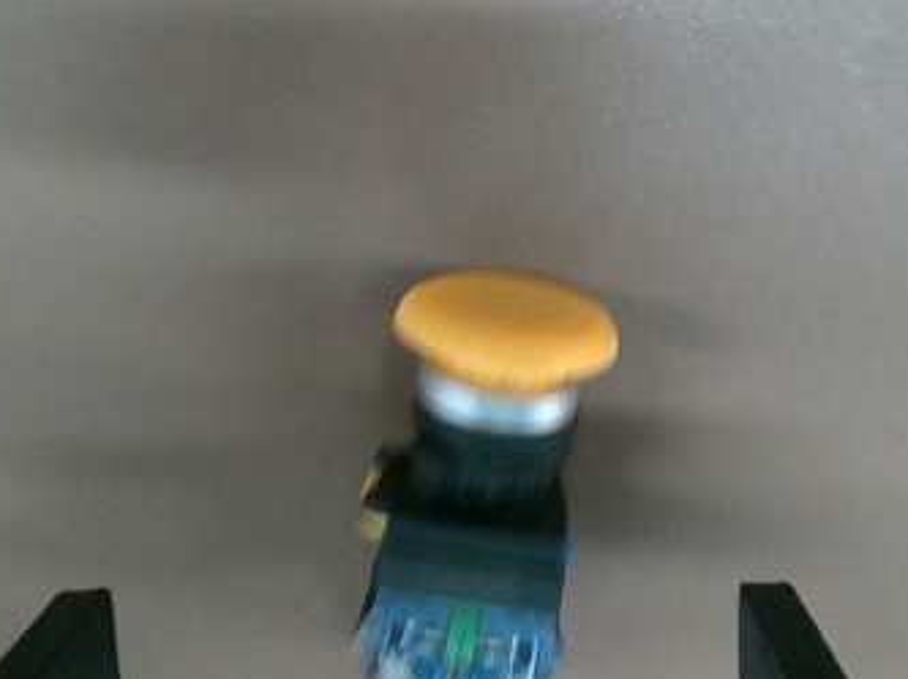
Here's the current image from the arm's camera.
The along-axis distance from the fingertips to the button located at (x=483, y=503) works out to 2.8 cm.
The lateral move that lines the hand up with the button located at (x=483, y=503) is 0.9 cm right.
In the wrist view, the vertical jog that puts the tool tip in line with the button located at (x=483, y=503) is 0.5 cm up.
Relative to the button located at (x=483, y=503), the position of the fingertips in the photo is lower.
